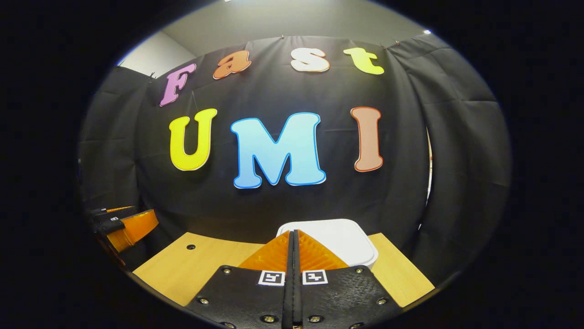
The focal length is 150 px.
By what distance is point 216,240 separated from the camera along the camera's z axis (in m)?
0.499

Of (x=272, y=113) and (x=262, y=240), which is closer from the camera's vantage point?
(x=272, y=113)

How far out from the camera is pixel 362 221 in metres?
0.523

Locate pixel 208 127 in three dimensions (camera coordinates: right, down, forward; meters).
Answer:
(-0.318, -0.173, 0.462)

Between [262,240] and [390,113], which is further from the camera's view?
[262,240]

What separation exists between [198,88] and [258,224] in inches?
28.27

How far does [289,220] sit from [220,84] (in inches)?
26.66

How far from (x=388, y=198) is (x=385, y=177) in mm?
112

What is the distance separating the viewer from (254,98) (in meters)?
0.445

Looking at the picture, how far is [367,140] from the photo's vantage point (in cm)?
45.7

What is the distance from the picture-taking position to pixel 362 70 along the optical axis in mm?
401

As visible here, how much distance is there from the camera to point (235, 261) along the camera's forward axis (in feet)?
1.273

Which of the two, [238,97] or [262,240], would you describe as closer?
[238,97]

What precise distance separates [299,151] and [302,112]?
0.146 m

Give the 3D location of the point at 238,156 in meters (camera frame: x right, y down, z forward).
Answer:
(-0.189, -0.047, 0.476)

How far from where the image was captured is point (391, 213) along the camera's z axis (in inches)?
20.23

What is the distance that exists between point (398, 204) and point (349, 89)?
57.1 centimetres

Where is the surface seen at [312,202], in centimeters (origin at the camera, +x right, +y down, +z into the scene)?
(6.8, 14.0, 50.3)

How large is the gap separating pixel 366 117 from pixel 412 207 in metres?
0.511

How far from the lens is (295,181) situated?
1.580ft

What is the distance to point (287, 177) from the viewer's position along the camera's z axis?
0.479 m
